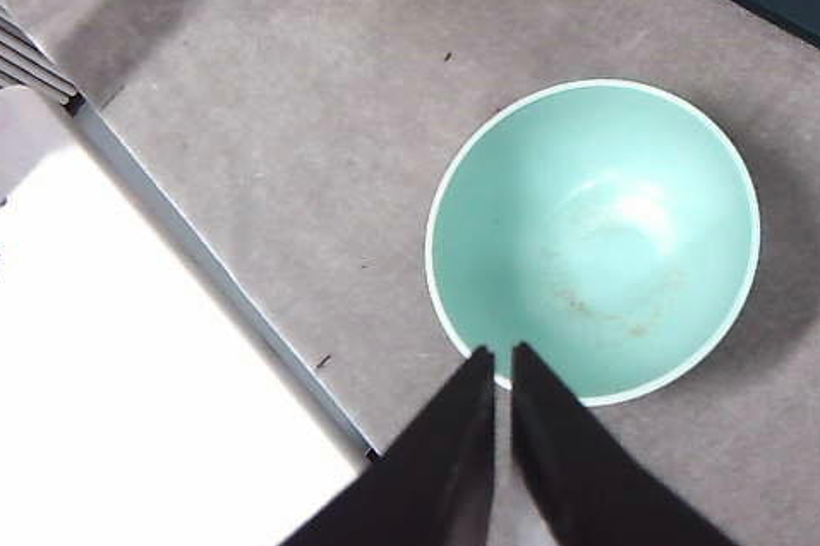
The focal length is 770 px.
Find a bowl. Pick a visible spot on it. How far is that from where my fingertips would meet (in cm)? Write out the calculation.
Where the fingertips would meet: pixel (505, 370), depth ≈ 12.3 cm
Bowl: pixel (594, 241), depth ≈ 32.7 cm
Forward = object depth - fingertip depth = 32.7 - 12.3 = 20.4 cm
Right of the fingertips ≈ 3.9 cm
Down from the fingertips ≈ -0.6 cm
Total distance = √(forward² + right² + down²) = √(20.4² + 3.9² + (-0.6)²) = 20.8 cm
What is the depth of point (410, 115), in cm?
38.2
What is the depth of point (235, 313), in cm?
37.7
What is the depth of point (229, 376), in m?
0.362
